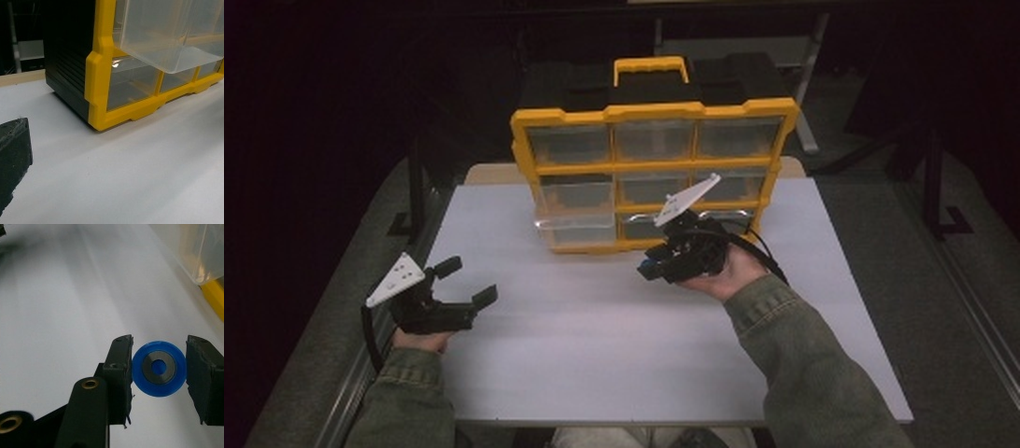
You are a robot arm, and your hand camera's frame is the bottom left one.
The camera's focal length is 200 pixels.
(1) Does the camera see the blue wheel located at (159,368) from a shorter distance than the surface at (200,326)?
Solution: yes
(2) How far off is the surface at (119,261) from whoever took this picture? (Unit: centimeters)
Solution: 33.3 cm.
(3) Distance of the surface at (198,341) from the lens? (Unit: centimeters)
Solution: Maybe 8.9 cm.
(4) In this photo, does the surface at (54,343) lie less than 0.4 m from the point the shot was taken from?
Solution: yes
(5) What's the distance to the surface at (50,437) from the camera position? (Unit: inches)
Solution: Its depth is about 2.5 in.
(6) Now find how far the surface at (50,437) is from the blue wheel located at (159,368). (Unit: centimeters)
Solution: Straight line: 4.7 cm.
